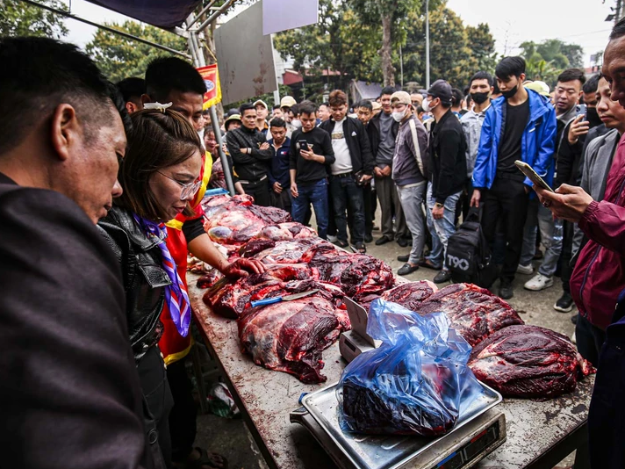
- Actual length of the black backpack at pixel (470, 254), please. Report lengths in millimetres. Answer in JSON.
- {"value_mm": 462}
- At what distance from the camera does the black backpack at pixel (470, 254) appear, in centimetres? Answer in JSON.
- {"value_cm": 290.2}
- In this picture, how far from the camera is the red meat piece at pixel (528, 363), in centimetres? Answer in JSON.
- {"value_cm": 129.1}
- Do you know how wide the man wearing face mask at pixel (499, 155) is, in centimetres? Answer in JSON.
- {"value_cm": 48.2}
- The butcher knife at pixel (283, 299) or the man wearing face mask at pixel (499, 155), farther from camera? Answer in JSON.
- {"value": "man wearing face mask"}
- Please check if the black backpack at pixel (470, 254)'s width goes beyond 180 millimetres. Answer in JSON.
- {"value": true}
